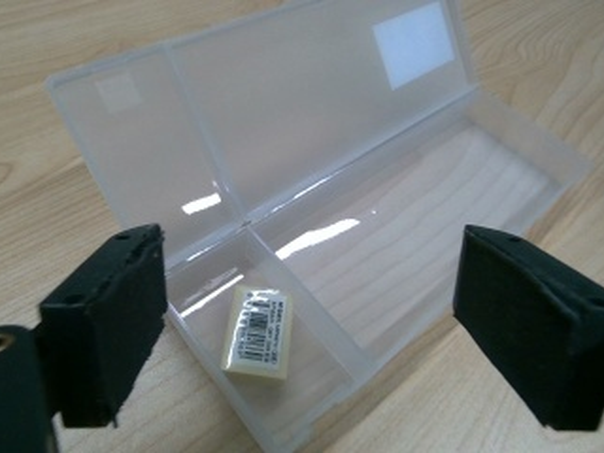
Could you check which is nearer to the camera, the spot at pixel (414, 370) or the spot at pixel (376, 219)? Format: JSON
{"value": "spot at pixel (414, 370)"}
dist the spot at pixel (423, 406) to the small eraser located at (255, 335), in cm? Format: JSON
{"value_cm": 6.8}
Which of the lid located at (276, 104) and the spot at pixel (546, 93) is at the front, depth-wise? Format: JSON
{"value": "lid located at (276, 104)"}
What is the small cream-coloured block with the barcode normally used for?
Rubbing out pencil marks
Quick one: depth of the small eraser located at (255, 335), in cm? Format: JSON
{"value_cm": 14.6}
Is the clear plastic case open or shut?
Open
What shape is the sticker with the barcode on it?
Rectangular
